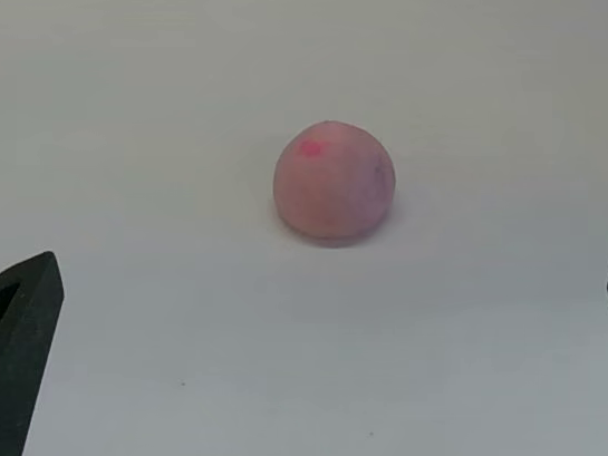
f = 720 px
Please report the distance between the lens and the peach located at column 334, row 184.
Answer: 34.7 cm
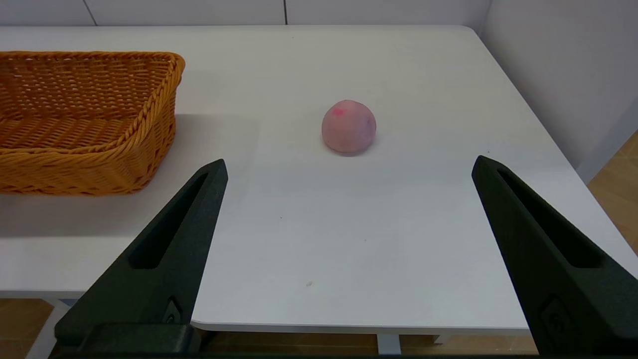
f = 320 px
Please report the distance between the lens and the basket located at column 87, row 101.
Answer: 40.2 cm
